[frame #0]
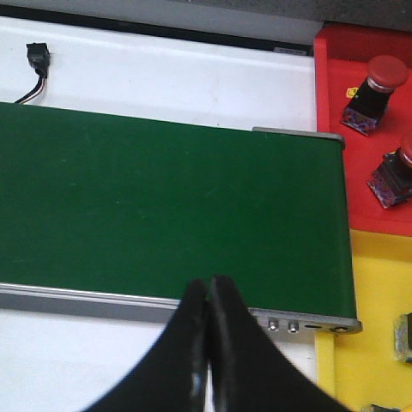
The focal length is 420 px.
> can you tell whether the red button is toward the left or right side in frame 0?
Right
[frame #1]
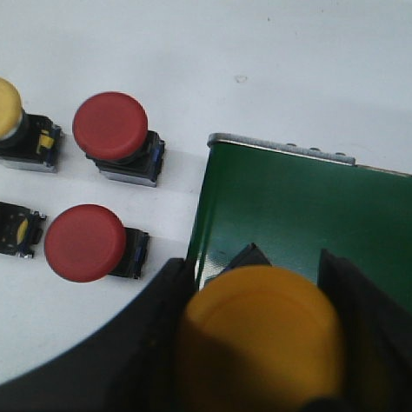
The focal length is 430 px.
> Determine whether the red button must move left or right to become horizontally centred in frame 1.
Right
